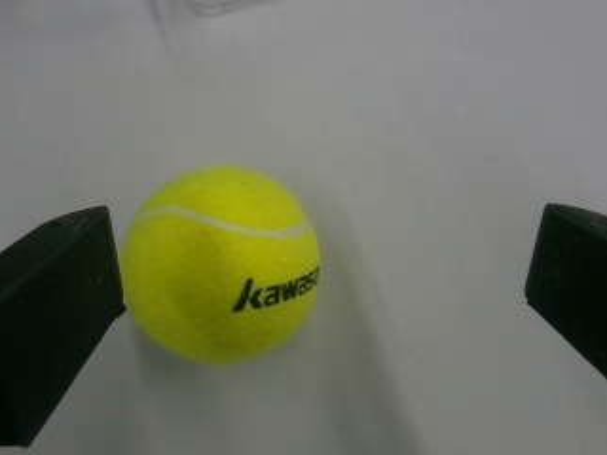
<question>distance camera pixel (446, 359)
In mm, please.</question>
<answer>about 164 millimetres</answer>
<question>Tell me if pixel (10, 109) is nearer to the camera than 490 millimetres. (yes/no)</question>
<answer>yes</answer>
<question>Find the tennis ball. Give the pixel, then the depth in mm.</question>
<answer>(219, 266), 113 millimetres</answer>
